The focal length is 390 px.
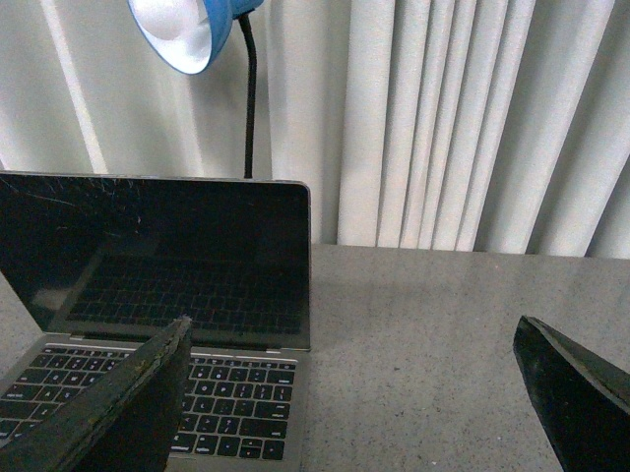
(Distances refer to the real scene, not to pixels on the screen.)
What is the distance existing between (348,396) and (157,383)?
1.107 feet

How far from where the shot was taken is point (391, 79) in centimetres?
48.6

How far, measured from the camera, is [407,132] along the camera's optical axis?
513 mm

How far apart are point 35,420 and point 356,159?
45.9 cm

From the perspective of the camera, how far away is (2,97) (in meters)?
0.545

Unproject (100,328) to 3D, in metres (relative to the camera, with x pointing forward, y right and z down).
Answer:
(0.424, -0.234, 0.096)

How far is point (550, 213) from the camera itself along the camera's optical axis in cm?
60.6

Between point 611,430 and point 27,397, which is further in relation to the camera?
point 27,397

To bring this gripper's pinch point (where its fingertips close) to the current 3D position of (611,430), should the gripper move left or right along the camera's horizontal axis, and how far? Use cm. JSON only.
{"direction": "right", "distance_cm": 4.7}

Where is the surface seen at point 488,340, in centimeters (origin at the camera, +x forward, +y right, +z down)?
(45.4, 20.1, 11.6)

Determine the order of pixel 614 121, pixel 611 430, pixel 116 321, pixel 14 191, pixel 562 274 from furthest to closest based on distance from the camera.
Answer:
pixel 562 274 > pixel 614 121 > pixel 116 321 > pixel 14 191 > pixel 611 430

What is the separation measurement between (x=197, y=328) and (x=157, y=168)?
1.106 ft

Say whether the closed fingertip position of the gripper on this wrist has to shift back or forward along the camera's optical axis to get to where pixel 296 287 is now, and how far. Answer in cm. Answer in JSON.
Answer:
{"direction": "forward", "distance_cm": 26.0}

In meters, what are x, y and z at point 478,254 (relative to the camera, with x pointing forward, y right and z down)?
(0.618, 0.258, 0.021)

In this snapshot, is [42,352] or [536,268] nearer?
[42,352]

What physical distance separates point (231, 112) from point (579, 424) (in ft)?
1.816

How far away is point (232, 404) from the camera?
36.8 cm

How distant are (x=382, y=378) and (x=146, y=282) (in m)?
0.254

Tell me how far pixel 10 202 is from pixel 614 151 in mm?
673

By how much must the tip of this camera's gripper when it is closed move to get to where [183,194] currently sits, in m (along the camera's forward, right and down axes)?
(0.199, -0.109, -0.058)

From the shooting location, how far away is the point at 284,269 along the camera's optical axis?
1.133 ft

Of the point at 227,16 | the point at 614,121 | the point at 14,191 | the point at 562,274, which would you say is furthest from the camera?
the point at 562,274

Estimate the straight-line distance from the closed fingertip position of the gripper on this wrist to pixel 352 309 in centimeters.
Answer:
40.5

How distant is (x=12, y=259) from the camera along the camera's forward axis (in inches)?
14.07

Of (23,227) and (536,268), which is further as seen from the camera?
(536,268)

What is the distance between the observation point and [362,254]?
61.1 centimetres

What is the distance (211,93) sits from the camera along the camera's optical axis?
1.738ft
